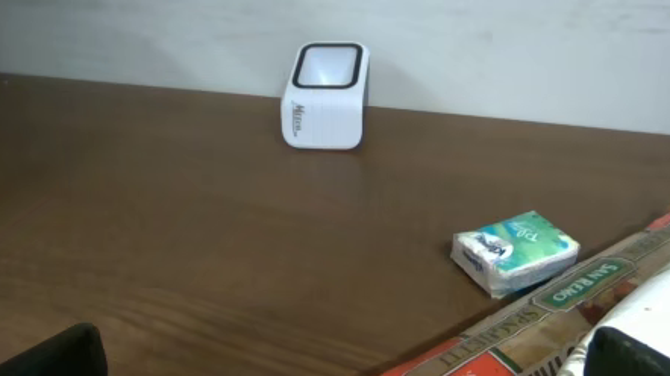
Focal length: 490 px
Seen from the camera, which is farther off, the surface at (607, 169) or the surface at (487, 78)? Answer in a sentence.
Between the surface at (607, 169) and the surface at (487, 78), the object deeper in the scene is the surface at (487, 78).
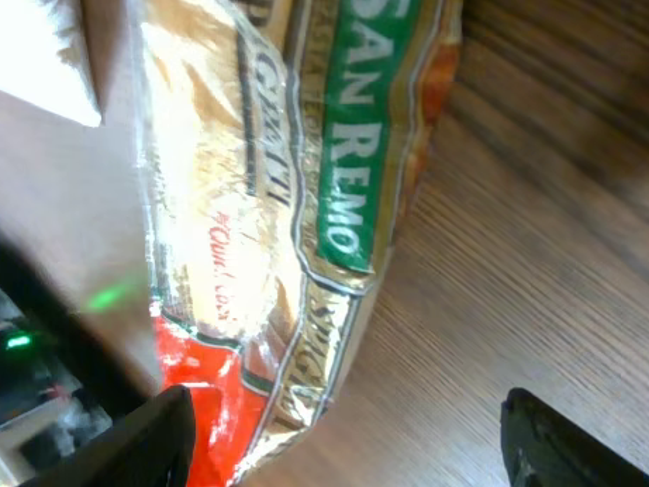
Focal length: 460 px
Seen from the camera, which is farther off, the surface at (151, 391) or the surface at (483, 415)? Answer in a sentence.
Between the surface at (151, 391) and the surface at (483, 415), the object deeper in the scene is the surface at (151, 391).
